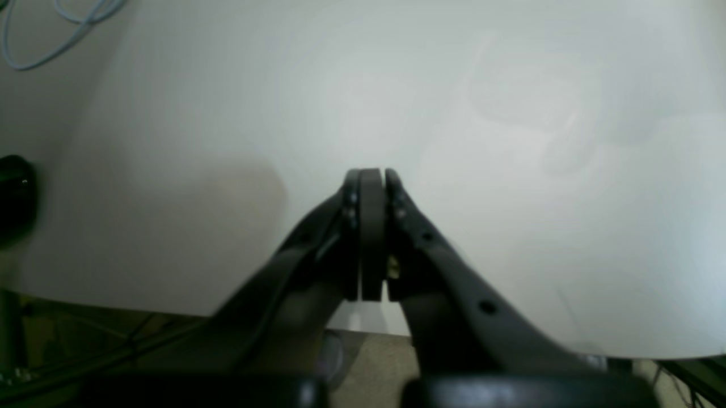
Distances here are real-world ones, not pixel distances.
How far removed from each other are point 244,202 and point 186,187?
50 millimetres

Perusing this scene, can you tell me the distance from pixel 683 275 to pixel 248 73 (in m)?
0.26

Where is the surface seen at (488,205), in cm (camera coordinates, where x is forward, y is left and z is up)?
(15.6, -6.0, 0.1)

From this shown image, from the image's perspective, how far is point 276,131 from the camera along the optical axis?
0.638ft

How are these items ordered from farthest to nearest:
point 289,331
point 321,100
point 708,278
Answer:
1. point 321,100
2. point 708,278
3. point 289,331

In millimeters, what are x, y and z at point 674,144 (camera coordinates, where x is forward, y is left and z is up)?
(135, -136, 28)

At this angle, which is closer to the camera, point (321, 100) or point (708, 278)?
point (708, 278)

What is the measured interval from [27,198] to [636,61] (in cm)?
41.3

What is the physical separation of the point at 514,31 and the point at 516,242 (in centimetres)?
10.8

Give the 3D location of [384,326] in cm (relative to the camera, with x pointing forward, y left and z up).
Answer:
(16.7, -0.8, -6.4)

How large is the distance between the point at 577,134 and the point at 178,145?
0.24 meters

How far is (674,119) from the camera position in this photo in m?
0.14

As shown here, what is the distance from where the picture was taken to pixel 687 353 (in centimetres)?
12.9

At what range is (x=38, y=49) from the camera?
27.3 centimetres

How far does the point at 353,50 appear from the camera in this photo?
0.18 metres

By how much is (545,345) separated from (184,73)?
263 millimetres

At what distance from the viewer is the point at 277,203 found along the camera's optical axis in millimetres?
191

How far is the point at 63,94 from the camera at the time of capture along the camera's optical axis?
10.08 inches

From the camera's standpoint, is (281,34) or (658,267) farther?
(281,34)

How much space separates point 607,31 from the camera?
14.5cm

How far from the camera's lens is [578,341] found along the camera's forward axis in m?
0.14

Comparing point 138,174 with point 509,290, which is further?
point 138,174

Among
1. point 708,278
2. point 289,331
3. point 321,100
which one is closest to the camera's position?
point 289,331
